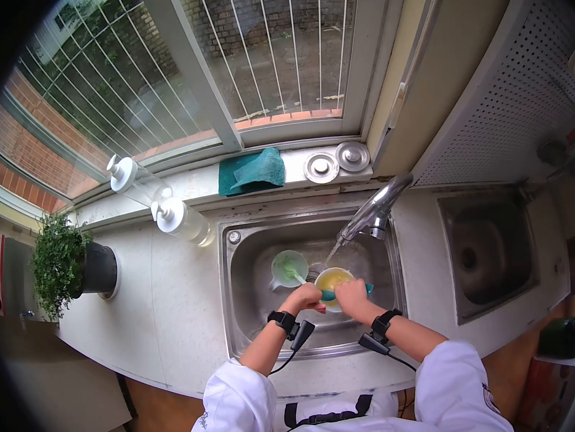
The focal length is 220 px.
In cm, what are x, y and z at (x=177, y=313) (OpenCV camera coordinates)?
(-34.6, 29.1, 57.0)

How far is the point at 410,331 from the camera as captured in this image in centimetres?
31.8

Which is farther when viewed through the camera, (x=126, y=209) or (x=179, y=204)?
(x=126, y=209)

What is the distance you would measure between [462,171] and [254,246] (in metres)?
0.717

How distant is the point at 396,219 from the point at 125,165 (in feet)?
2.360

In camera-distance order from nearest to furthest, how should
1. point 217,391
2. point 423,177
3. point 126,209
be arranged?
1. point 217,391
2. point 423,177
3. point 126,209

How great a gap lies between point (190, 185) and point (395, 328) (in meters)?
0.604

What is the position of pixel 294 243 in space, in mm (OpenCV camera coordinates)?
(26, 100, 817)

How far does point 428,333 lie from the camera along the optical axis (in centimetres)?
30.3

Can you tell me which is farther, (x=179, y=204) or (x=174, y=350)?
(x=174, y=350)

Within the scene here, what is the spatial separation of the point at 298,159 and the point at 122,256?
733 mm

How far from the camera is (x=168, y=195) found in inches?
23.40

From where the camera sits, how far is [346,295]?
47.4 centimetres

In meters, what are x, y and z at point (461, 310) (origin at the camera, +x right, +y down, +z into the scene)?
(0.491, 0.270, 0.441)

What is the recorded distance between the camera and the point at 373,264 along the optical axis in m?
0.667

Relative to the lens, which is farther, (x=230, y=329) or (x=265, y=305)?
(x=265, y=305)

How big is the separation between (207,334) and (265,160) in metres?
0.498

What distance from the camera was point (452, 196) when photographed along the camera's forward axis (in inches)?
21.64

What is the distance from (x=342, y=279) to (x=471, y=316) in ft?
1.397

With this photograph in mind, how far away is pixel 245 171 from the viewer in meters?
0.515

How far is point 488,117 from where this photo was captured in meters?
0.240

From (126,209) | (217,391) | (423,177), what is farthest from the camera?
(126,209)

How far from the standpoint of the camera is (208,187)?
1.825ft
